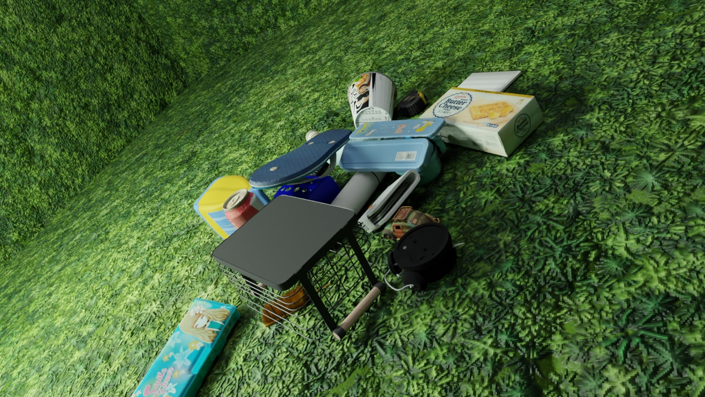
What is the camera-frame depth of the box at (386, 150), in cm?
96.1
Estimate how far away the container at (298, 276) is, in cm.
79.6
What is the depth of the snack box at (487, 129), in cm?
93.6
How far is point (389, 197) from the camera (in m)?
0.881
